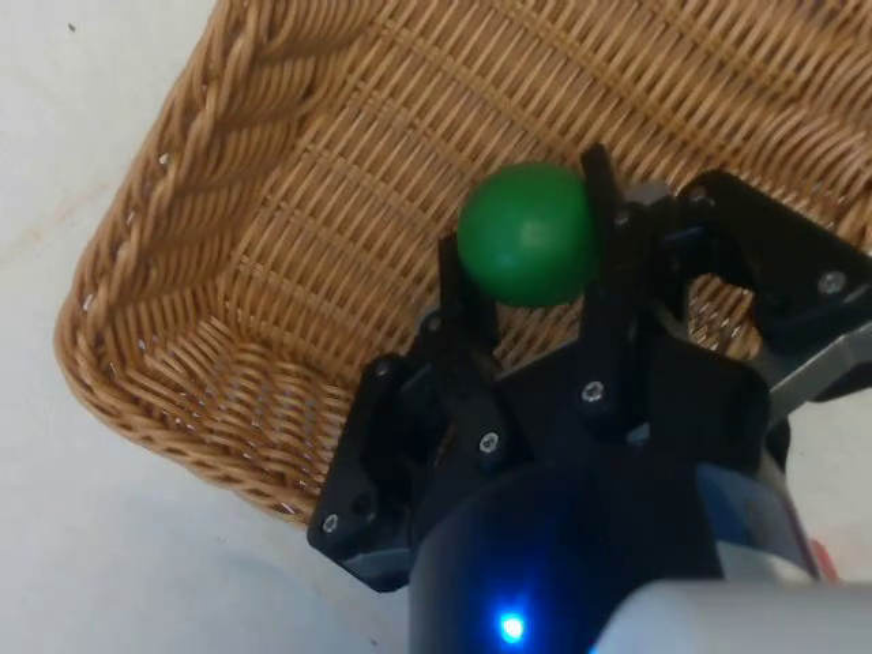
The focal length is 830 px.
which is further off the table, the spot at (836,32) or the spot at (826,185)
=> spot at (826,185)
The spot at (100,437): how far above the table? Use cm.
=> 0.0
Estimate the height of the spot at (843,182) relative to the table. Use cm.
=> 4.6
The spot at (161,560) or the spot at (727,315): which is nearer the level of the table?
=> spot at (161,560)
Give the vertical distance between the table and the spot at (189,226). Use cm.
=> 3.7
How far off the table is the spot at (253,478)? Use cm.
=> 6.2
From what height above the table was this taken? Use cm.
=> 28.8
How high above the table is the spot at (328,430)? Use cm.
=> 3.2
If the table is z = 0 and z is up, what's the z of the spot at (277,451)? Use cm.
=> 4.8
